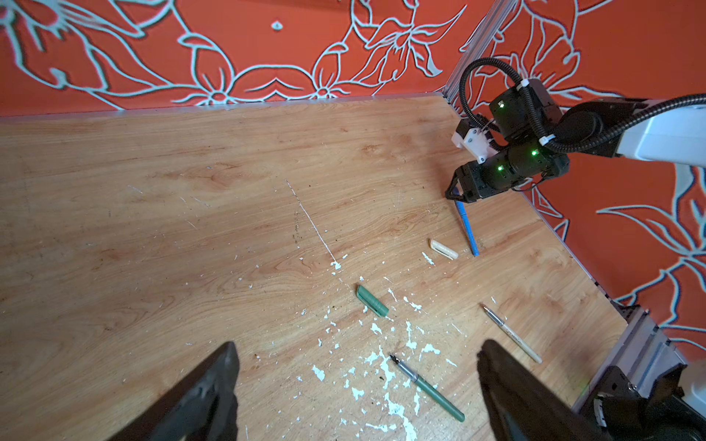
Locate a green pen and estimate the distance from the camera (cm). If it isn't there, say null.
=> x=428, y=387, 34.2 centimeters
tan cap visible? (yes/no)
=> yes
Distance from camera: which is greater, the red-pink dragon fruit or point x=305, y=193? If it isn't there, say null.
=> null
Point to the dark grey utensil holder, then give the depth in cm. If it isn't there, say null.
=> null
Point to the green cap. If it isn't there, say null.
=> x=372, y=301
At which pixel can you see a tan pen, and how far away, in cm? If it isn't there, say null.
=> x=512, y=334, 42.6 centimeters
